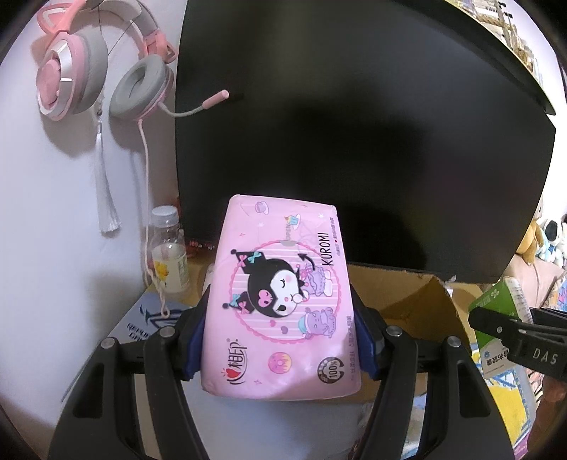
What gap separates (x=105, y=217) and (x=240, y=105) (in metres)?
0.225

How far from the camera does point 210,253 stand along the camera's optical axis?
44.7cm

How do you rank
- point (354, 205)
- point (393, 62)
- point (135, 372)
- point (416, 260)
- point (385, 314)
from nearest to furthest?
point (135, 372) → point (393, 62) → point (354, 205) → point (416, 260) → point (385, 314)

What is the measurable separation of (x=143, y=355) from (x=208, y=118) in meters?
0.224

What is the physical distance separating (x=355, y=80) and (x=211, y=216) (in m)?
0.233

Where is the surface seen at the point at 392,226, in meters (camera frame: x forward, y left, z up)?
(0.251, -0.141, 0.007)

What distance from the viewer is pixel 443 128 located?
0.571ft

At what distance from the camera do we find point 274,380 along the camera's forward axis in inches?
2.72

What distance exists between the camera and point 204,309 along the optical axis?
0.287 ft

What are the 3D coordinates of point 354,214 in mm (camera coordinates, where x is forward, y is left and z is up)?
(249, -89, 21)

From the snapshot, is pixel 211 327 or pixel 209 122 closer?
pixel 211 327

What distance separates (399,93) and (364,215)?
0.486ft

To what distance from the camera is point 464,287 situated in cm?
41.1

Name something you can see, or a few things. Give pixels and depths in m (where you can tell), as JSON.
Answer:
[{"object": "open cardboard box", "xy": [408, 304], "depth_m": 0.296}, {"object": "medicine box", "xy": [495, 297]}, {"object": "pink headset", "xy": [89, 64]}, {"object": "pink Kuromi tissue pack", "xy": [280, 301], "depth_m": 0.089}, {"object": "drink bottle", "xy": [168, 258], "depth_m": 0.284}]

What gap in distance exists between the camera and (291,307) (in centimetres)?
8.8

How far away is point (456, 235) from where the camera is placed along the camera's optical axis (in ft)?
0.799

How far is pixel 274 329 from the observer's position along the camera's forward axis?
81mm

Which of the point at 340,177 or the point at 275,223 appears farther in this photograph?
the point at 340,177
